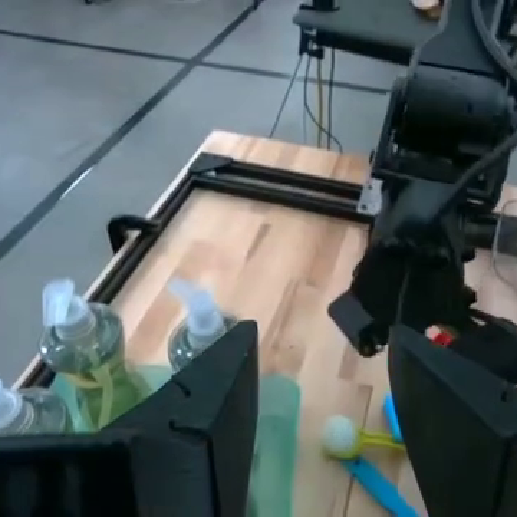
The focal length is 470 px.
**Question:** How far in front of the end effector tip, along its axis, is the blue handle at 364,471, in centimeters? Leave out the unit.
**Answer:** 28.4

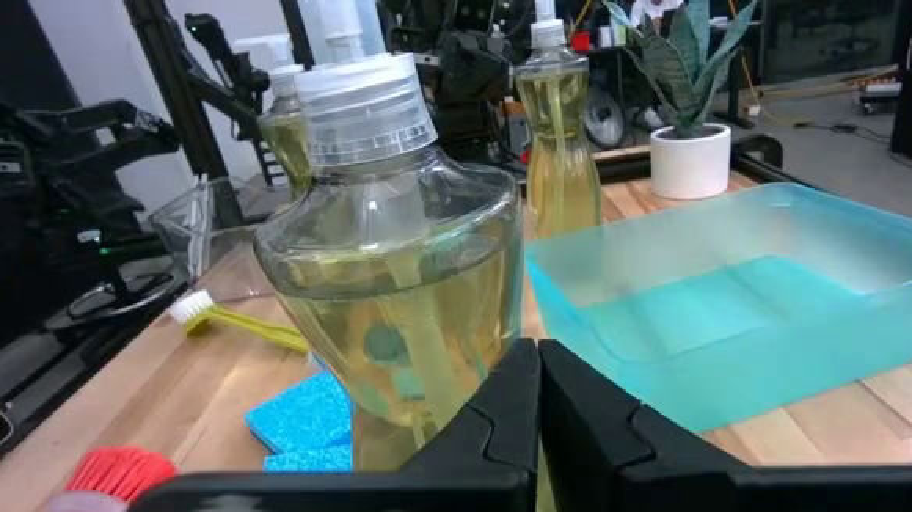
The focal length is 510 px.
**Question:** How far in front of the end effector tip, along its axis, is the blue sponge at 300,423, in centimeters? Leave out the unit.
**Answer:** 18.4

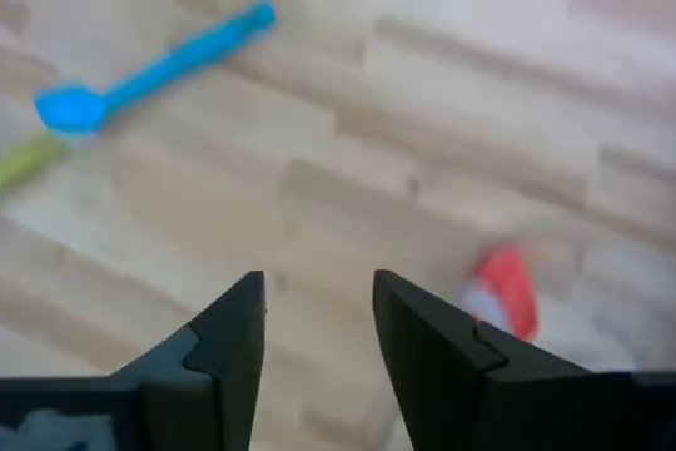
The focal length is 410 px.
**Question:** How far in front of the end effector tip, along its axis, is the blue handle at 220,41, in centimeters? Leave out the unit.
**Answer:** 25.5

